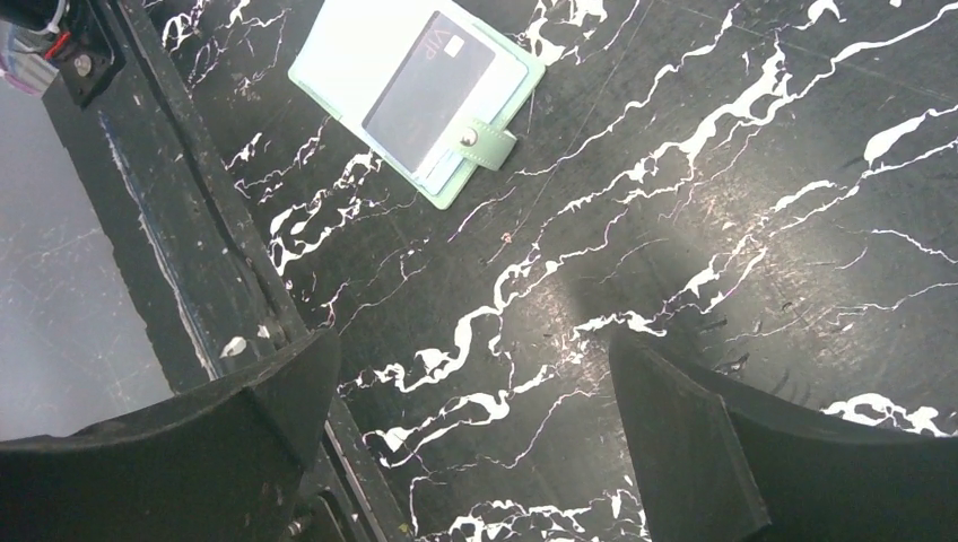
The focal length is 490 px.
- Approach-axis distance from fingertips to the dark credit card @ (444,67), please.
- 20.2 cm
- how far is the dark credit card @ (444,67) off the gripper centerline, left or right?
- 1.7 cm left
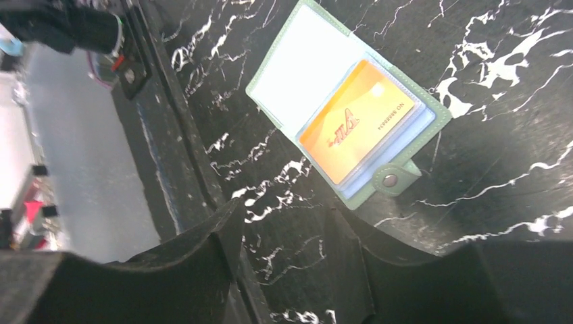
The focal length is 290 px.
- Approach-axis distance from fingertips to the yellow card @ (369,104), please.
- 9.3 cm
- how far is the yellow card @ (369,104) off the gripper centerline, left or right?
- 6.5 cm right
